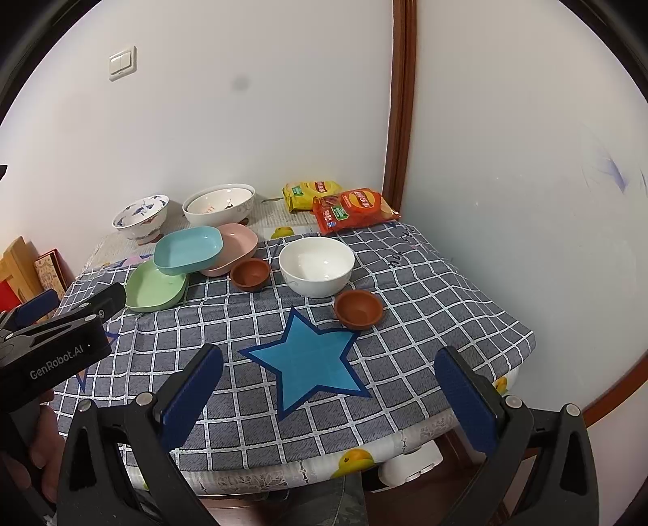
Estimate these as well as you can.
Which lies at the greater depth: the spot at (505, 208) or the spot at (362, 162)?
The spot at (362, 162)
which of the spot at (400, 109) and the spot at (484, 142) does the camera see from farther away
The spot at (400, 109)
From the spot at (505, 208), how far is the spot at (389, 269)? In cm, please.
29.3 cm
At what distance from the camera does the spot at (452, 80) appear? In cm, please.
42.0 cm
I want to know how far the spot at (389, 269) is from the camera. In cm, please.
45.0 cm
please estimate depth for the spot at (220, 215)
In cm, please.
51.6 cm
